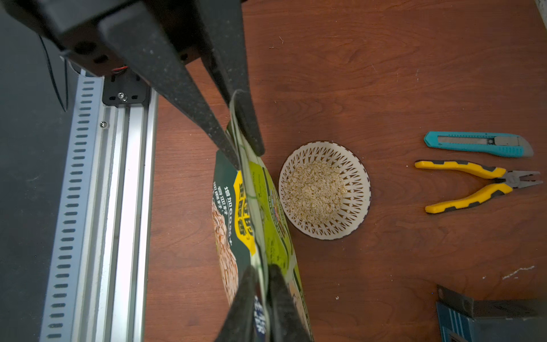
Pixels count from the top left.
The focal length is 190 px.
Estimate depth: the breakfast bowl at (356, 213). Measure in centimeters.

24.4

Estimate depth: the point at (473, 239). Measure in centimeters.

28.1

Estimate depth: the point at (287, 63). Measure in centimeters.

33.3

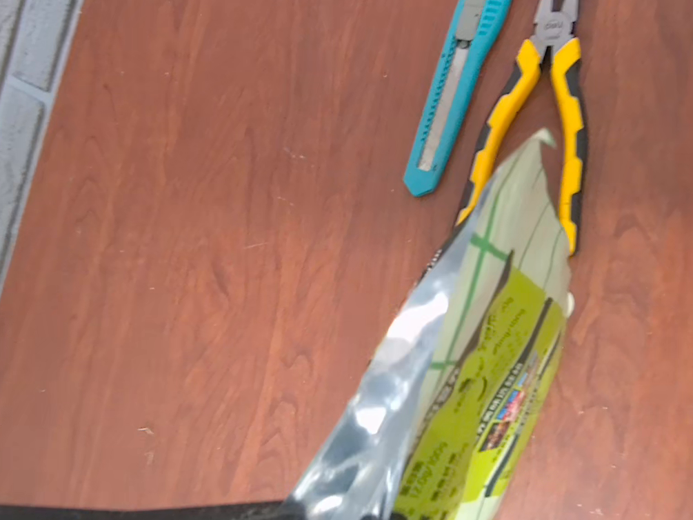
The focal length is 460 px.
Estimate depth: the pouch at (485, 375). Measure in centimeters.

11.2

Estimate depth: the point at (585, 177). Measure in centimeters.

27.6

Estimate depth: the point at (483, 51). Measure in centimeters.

31.6

